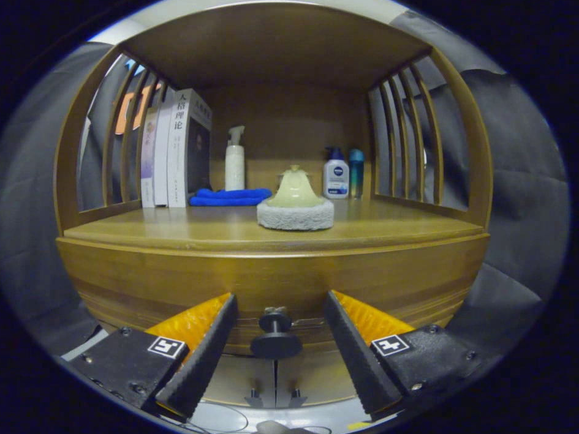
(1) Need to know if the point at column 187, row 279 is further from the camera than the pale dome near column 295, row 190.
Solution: no
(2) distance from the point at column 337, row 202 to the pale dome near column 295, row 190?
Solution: 22.8 cm
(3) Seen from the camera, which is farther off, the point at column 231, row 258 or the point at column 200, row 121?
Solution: the point at column 200, row 121
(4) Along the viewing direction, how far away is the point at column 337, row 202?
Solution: 37.9 cm
